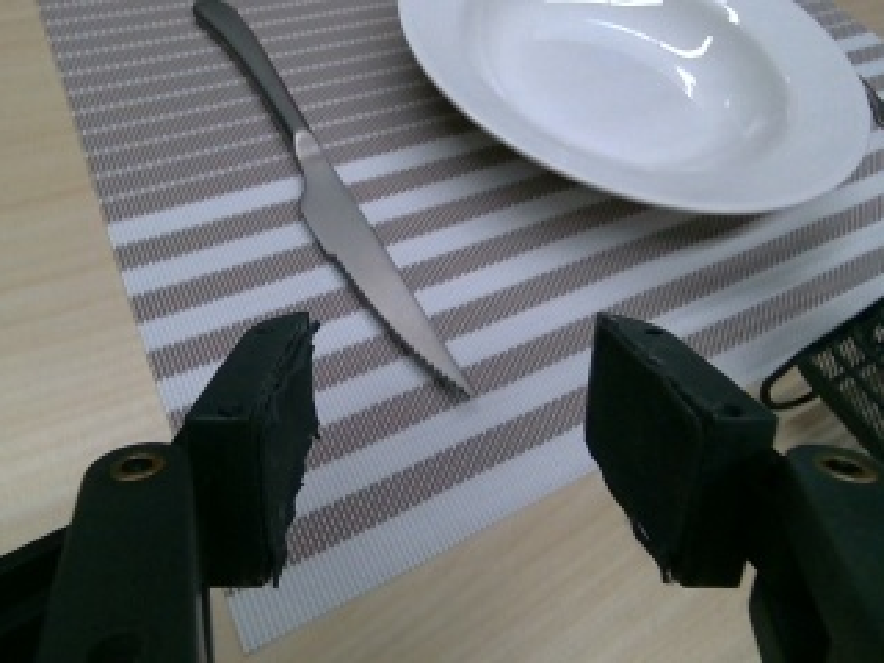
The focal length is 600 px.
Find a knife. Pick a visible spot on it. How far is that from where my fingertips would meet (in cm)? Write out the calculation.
Where the fingertips would meet: at (454, 371), depth: about 11.4 cm
Knife: at (352, 227), depth: about 22.5 cm
Ahead = object depth - fingertip depth = 22.5 - 11.4 = 11.1 cm
Right of the fingertips: about -2.9 cm
Down from the fingertips: about -4.6 cm
Straight-line distance = sqrt(ahead^2 + right^2 + down^2) = sqrt(11.1^2 + (-2.9)^2 + (-4.6)^2) = 12.4 cm
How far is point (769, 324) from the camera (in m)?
0.233
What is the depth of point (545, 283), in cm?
22.8
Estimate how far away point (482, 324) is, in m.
0.214
